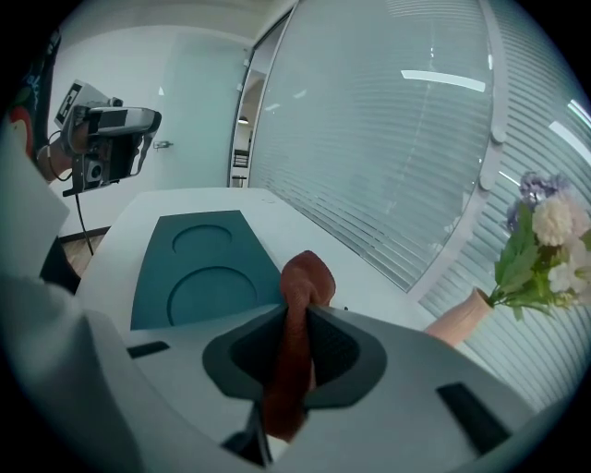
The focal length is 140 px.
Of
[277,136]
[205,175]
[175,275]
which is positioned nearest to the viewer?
[175,275]

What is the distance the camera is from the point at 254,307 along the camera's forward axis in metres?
0.116

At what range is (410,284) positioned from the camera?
26.7 centimetres

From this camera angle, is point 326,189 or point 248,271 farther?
point 326,189

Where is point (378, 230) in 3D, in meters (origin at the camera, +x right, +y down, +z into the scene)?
(0.203, -0.011, 0.324)

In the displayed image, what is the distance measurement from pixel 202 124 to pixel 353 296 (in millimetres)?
1969

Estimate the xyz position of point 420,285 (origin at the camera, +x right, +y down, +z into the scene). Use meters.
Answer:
(0.267, 0.111, 0.235)

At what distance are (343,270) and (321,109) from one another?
52.4 centimetres

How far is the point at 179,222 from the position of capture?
7.18 inches

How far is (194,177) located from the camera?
4.588 feet

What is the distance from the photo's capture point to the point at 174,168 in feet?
3.909

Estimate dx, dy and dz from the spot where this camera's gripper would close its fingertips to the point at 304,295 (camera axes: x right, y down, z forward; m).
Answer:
(0.012, -0.004, 0.002)

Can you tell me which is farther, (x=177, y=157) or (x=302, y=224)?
(x=177, y=157)

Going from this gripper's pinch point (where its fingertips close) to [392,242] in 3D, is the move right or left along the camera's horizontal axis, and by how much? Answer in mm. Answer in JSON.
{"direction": "right", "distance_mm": 234}

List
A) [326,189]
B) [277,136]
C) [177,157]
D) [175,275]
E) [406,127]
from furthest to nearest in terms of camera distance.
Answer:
[177,157] → [277,136] → [326,189] → [406,127] → [175,275]

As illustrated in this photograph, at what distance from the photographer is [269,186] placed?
0.751 meters

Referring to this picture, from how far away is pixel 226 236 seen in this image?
7.39 inches

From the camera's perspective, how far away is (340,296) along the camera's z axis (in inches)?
9.06

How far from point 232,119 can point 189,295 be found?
1.945 meters

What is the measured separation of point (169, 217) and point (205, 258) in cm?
12.8

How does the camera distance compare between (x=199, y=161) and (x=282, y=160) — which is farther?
(x=199, y=161)

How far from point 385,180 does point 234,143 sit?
182.6 centimetres

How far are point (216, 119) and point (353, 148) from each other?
5.643 ft

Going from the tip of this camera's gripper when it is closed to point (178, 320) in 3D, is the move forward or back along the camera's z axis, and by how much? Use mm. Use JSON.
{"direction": "back", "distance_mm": 24}

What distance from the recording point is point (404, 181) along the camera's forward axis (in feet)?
0.832

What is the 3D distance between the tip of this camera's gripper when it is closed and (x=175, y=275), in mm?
117

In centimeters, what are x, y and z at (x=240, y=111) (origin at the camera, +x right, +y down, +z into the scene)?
(-67.6, -145.9, 125.8)
